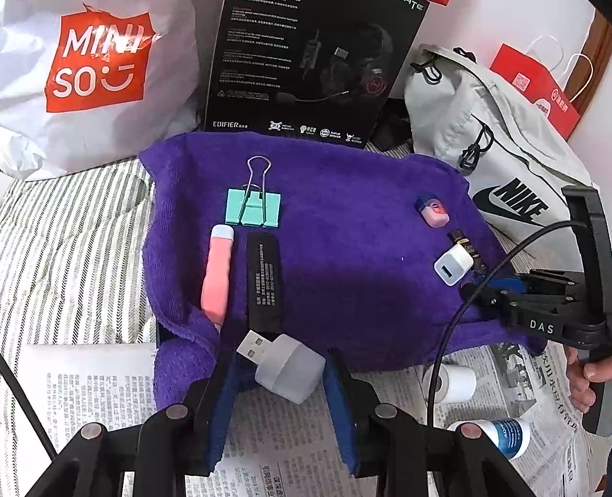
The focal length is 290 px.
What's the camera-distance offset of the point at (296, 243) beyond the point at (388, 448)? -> The depth gap between the point at (388, 448) and the farther point at (296, 243) is 16.8 cm.
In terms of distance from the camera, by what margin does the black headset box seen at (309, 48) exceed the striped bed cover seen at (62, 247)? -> The additional distance from the camera to the black headset box seen at (309, 48), beyond the striped bed cover seen at (62, 247), is 8.6 cm.
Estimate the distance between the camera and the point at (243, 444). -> The z-distance from the camera to the point at (243, 444) is 12.8 cm.
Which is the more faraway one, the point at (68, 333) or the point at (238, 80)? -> Comparing how far the point at (68, 333) and the point at (238, 80) are from the camera, the farther is the point at (238, 80).
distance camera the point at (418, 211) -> By my estimate, the point at (418, 211) is 31.2 cm from the camera.
